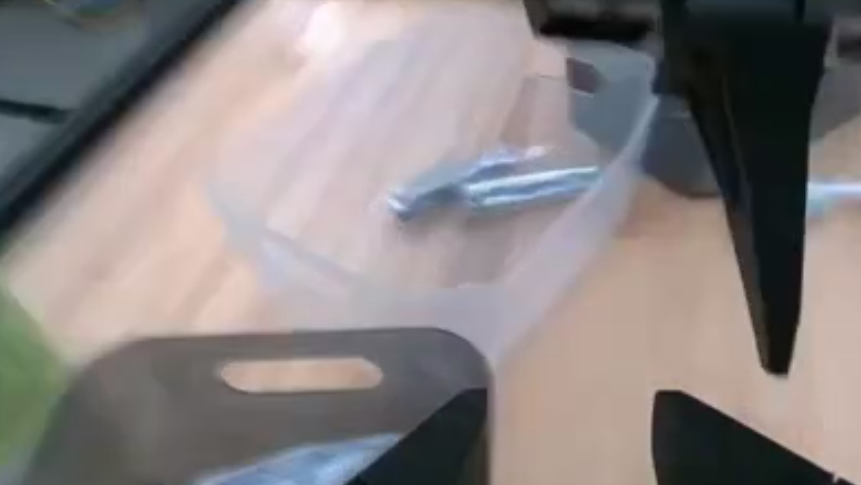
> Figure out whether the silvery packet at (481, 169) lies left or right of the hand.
left
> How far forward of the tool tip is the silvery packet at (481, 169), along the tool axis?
approximately 314 mm
